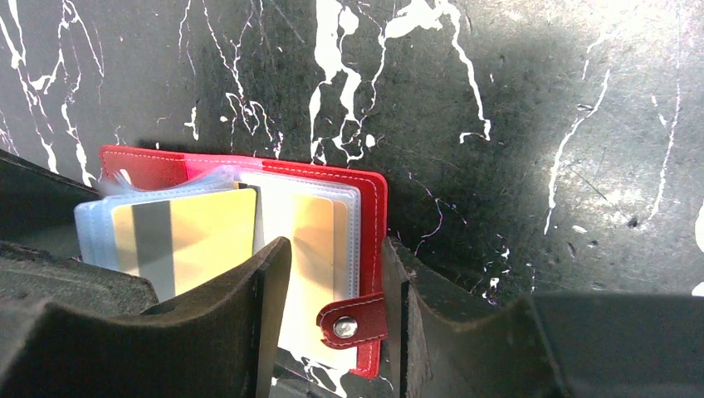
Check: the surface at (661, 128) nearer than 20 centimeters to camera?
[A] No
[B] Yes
[B]

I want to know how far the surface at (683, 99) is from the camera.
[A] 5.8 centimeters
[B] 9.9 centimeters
[B]

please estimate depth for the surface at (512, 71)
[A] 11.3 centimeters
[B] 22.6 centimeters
[A]

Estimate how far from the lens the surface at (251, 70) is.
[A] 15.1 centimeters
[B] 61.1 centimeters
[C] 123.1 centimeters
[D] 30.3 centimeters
[A]

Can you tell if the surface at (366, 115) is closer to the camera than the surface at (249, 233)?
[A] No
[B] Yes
[B]

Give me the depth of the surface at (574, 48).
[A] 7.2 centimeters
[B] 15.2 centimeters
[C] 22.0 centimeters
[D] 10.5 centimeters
[D]

